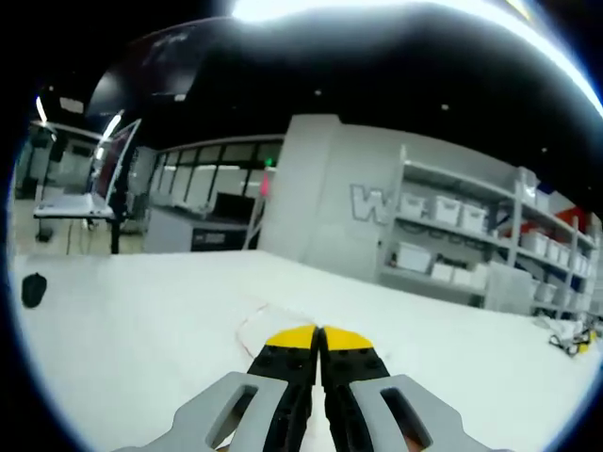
[request] Is the distance from the camera to the bag seen at (251, 325) smaller than the distance from the camera to the spot at pixel (414, 319)? Answer yes or no.
[reply] yes
[request] Is the distance from the camera to the spot at pixel (192, 303) smaller than the distance from the camera to the spot at pixel (250, 226)? Answer yes or no.
[reply] yes
[request] Is the distance from the camera to the spot at pixel (248, 161) smaller than the distance from the camera to the spot at pixel (150, 246)? Answer yes or no.
[reply] no
